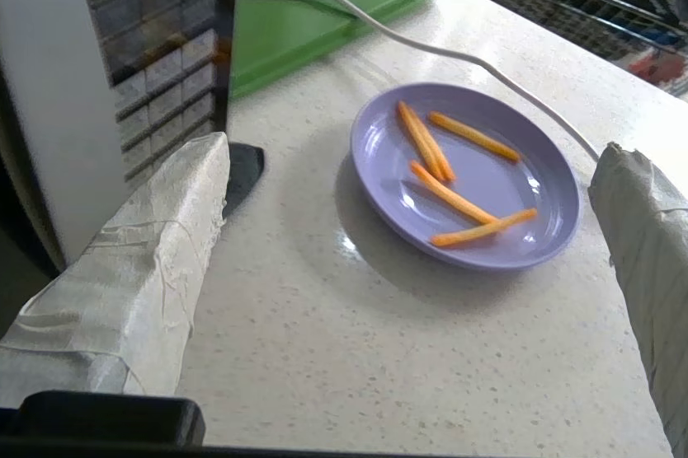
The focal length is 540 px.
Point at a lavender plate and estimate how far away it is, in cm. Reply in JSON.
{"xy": [503, 185], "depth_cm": 47.8}
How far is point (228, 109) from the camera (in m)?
0.30
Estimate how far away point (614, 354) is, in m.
0.39
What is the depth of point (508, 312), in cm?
39.4
